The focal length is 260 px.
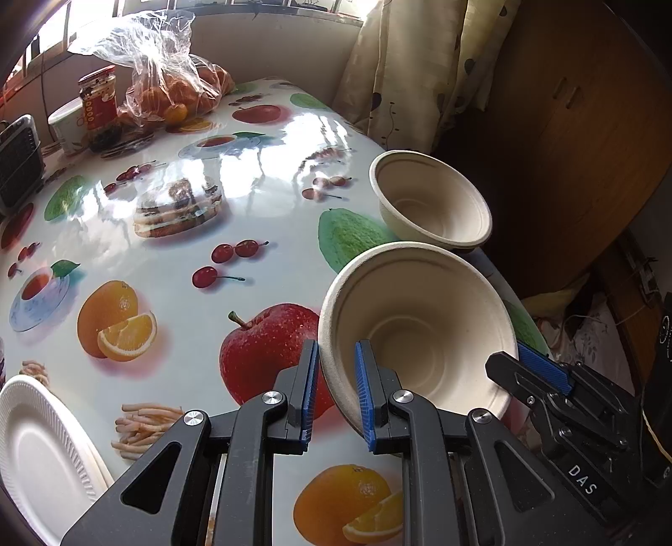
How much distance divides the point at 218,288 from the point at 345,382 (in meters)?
0.117

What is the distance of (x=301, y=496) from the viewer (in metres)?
0.115

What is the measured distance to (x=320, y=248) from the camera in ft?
0.725

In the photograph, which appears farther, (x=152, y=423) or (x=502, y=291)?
(x=502, y=291)

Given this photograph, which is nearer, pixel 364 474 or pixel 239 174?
pixel 364 474

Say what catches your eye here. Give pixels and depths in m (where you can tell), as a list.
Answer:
- white cup [67,124]
- wooden cabinet [567,126]
- beige paper bowl [420,328]: 0.182 m
- curtain [403,67]: 0.375 m
- red-lidded jar [99,97]
- black appliance [19,164]

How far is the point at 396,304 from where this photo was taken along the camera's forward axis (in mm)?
177

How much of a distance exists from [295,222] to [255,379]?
0.141m

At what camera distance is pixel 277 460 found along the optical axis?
12.5 centimetres

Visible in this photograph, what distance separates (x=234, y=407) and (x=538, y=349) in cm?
30.3

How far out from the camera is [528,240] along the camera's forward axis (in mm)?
695

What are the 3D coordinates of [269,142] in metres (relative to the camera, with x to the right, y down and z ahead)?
(-0.087, -0.187, 0.303)

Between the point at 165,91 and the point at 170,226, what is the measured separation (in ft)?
0.875

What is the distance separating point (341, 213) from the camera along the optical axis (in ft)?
0.824

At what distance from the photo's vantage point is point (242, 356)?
157mm

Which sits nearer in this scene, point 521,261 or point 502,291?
point 502,291

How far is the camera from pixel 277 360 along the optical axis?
161 mm

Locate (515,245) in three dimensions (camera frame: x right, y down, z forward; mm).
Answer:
(639, -126, 745)
